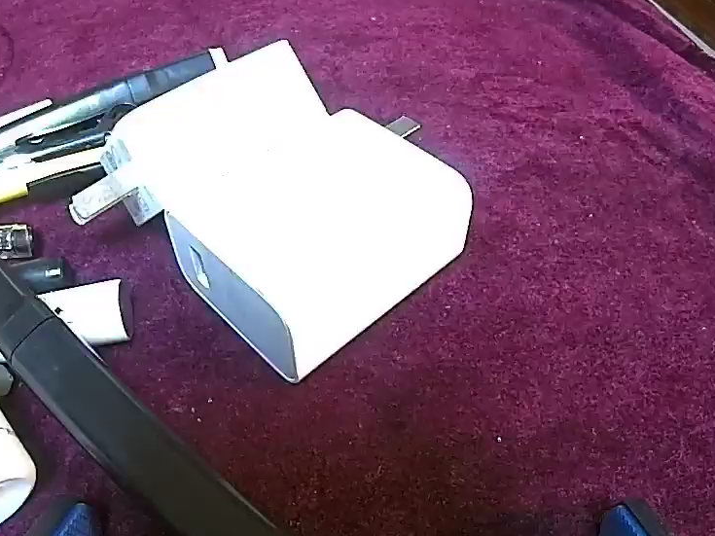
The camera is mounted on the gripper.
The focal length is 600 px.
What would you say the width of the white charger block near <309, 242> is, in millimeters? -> 61
